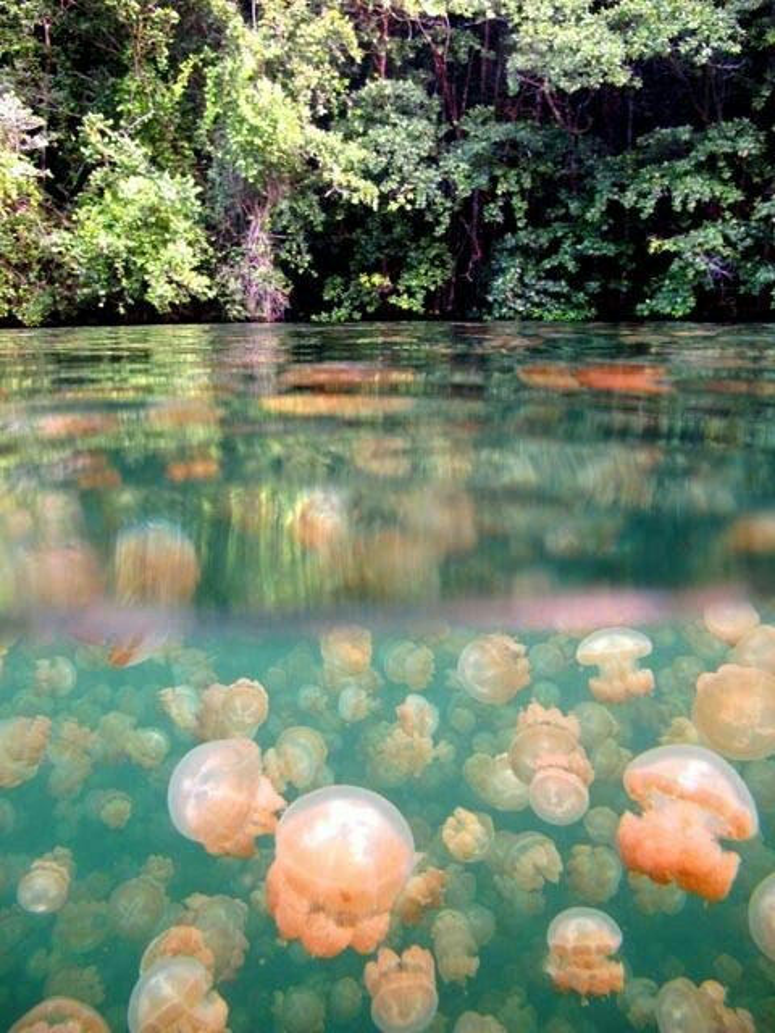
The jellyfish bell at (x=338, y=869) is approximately 0.099 m in width.
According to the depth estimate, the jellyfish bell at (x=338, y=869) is 0.802 m from the camera.
